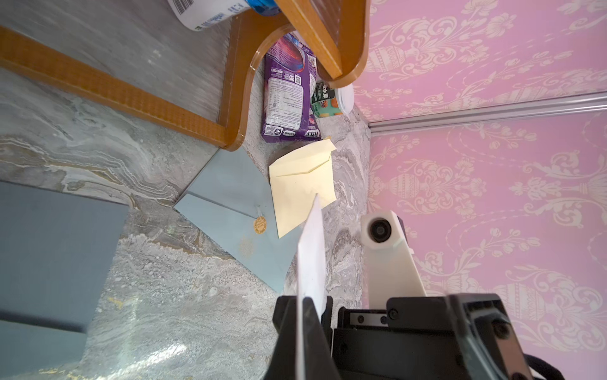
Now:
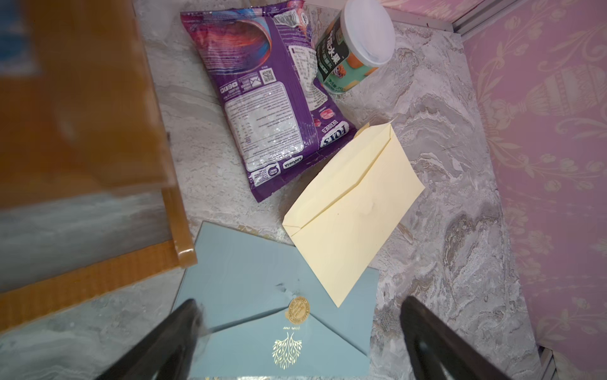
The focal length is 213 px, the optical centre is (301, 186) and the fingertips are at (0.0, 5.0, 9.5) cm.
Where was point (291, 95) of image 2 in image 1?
[304, 97]
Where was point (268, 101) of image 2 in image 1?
[293, 92]
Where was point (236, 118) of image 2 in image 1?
[273, 89]
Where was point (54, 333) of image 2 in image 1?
[129, 138]
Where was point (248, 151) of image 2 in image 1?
[272, 111]
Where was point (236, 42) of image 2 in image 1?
[289, 52]
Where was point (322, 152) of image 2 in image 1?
[303, 139]
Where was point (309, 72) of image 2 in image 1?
[311, 93]
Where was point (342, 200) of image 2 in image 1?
[300, 176]
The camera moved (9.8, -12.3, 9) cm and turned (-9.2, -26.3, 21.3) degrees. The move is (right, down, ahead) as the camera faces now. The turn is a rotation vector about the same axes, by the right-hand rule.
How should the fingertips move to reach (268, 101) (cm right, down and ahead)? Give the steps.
Same point in image 1: (293, 92)
Lens distortion: small
Corrected for the turn = (293, 92) rotated by (9.2, 26.3, -21.3) degrees = (350, 33)
Parallax in x = 350 − 268 = 82 px
Pixels from centre = 350 − 301 = 49 px
Depth = (focal length × move right − pixels from centre × move ahead) / parallax = (213 × 9.8 − 49 × 9) / 82 = (2087.4 − 441) / 82 = 1646.4 / 82 = 20.1 cm
Right of the camera ≈ -3.1 cm
Down from the camera ≈ -7.6 cm
Offset = (right, down, depth) − fingertips = (-3.1, -7.6, 20.1) − (0.0, 5.0, 9.5) = (-3.1, -12.6, 10.6) cm
Between the fingers? no
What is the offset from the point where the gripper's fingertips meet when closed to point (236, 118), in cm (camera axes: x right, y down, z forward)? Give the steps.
Same point in image 1: (273, 89)
Lens distortion: small
Corrected for the turn = (273, 89) rotated by (9.2, 26.3, -21.3) degrees = (328, 44)
Parallax in x = 328 − 236 = 92 px
Pixels from centre = 328 − 301 = 27 px
Depth = (focal length × move right − pixels from centre × move ahead) / parallax = (213 × 9.8 − 27 × 9) / 92 = (2087.4 − 243) / 92 = 1844.4 / 92 = 20.0 cm
Right of the camera ≈ -6.1 cm
Down from the camera ≈ -6.0 cm
Offset = (right, down, depth) − fingertips = (-6.1, -6.0, 20.0) − (0.0, 5.0, 9.5) = (-6.1, -11.0, 10.5) cm
Between the fingers? no
